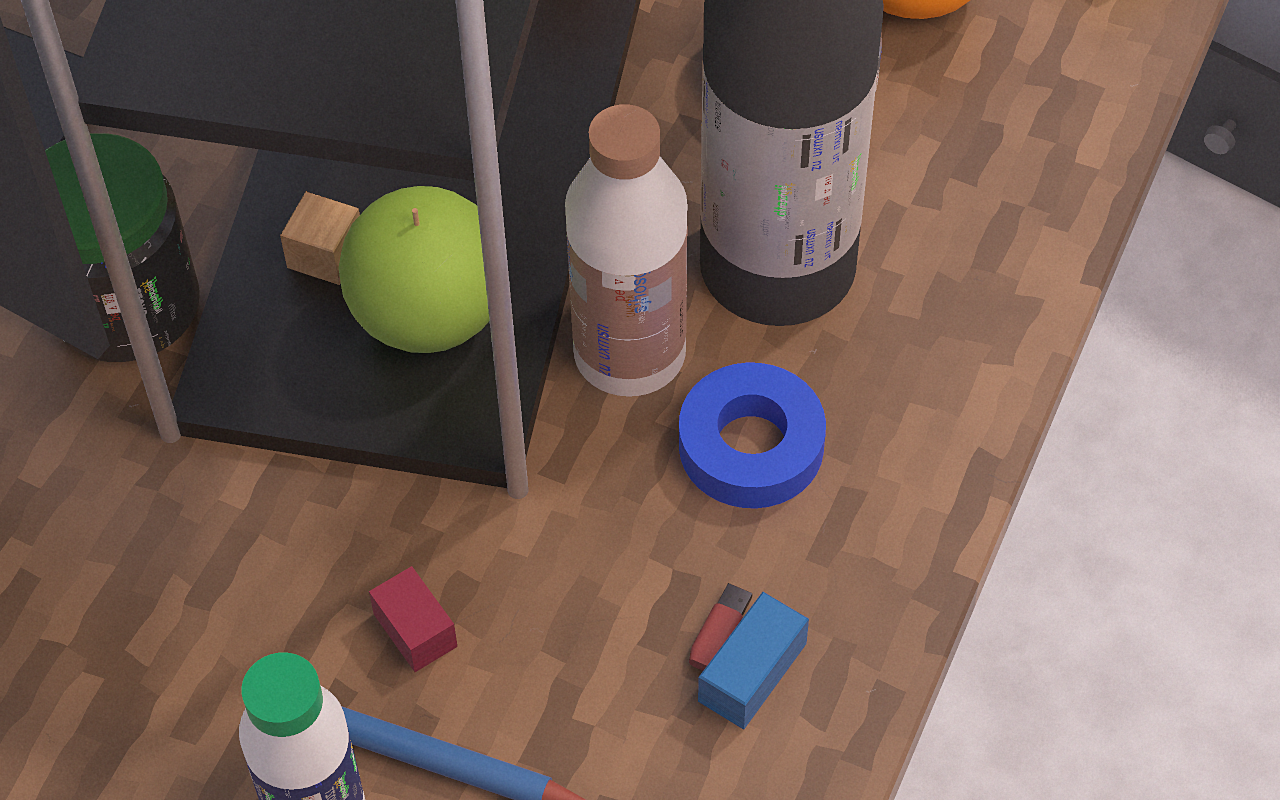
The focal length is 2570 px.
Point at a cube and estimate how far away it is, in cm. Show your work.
Location: (317, 236)
Opposite edges: (306, 273), (329, 199)
Size in the image = √((329 - 306)² + (273 - 199)²) = 77 px
Physical size ≈ 3.7 cm
Depth = focal length × physical size / size in the image = 2570 × 3.7 / 77 = 123.5 cm
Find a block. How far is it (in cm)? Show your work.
Location: (413, 619)
Opposite edges: (386, 581), (440, 656)
Size in the image = √((440 - 386)² + (656 - 581)²) = 92 px
Physical size ≈ 4.0 cm
Depth = focal length × physical size / size in the image = 2570 × 4.0 / 92 = 111.7 cm
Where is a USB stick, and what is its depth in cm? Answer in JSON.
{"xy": [719, 625], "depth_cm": 112.7}
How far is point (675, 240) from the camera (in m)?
1.116
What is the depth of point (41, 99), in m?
1.291
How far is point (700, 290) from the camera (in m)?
1.234
